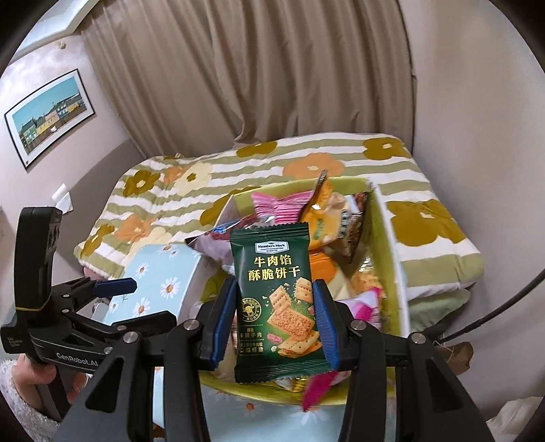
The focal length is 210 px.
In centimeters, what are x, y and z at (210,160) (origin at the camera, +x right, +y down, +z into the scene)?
(-39.6, -45.4, 123.6)

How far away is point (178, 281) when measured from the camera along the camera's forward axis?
1.421 feet

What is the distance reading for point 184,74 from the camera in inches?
40.93

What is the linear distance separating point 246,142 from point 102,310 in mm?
1353

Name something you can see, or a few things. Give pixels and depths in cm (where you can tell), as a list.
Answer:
- dark green cracker packet (273,272): 11.5 cm
- box (392,238)
- green-striped floral quilt (307,160): 98.6 cm
- black cable (486,317)

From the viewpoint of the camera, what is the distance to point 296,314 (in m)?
0.104

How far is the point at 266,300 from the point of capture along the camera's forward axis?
108mm

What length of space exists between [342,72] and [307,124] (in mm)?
437

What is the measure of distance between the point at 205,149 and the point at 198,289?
155.1 centimetres

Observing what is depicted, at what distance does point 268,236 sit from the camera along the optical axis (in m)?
0.125

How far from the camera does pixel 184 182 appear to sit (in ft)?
3.844

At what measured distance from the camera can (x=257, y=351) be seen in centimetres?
9.5

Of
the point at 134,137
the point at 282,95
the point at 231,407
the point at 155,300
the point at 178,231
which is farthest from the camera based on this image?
the point at 134,137

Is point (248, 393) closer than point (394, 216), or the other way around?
point (248, 393)

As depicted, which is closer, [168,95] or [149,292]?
[149,292]

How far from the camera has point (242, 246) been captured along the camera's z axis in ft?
0.400

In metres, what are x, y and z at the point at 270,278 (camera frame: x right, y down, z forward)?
(-0.001, 0.025, 0.113)

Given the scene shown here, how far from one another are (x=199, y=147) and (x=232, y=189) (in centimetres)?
84.0
